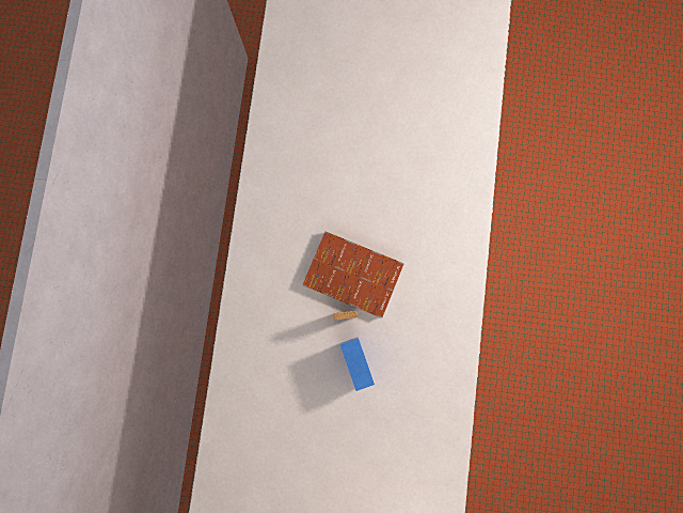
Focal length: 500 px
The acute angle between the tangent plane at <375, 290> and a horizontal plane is 0°.
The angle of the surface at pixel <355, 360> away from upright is 90°.
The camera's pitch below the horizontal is 83°.
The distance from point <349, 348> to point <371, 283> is 6 inches.
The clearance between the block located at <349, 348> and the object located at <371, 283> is 2 inches.
